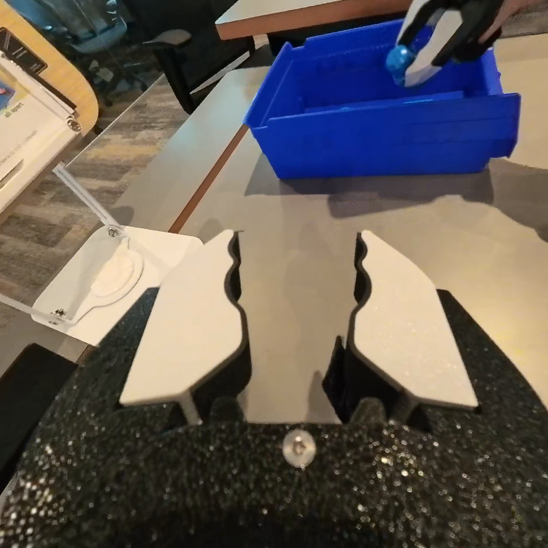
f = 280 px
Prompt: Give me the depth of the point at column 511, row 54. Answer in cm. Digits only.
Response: 39.4

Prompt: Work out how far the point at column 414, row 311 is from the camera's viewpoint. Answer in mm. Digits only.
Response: 81

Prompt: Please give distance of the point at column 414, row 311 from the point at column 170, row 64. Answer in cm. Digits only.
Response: 123.0

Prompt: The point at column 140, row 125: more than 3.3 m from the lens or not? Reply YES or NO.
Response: NO

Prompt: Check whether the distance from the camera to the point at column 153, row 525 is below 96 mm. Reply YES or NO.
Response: YES

